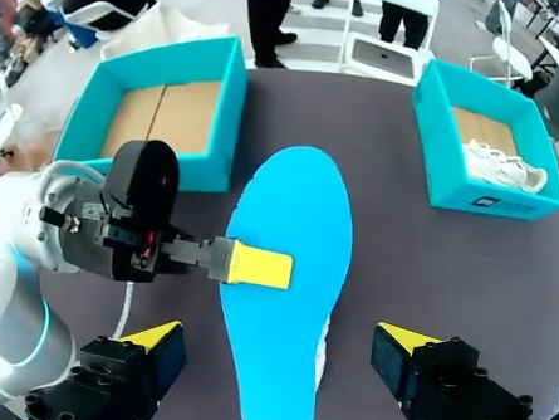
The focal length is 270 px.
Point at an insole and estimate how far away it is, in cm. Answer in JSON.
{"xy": [293, 210], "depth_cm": 18.5}
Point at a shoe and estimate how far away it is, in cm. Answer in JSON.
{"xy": [491, 166], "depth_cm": 40.1}
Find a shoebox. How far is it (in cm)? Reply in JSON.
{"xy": [176, 94], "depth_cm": 55.1}
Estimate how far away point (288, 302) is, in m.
0.17
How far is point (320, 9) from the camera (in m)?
1.70
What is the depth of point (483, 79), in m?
0.41
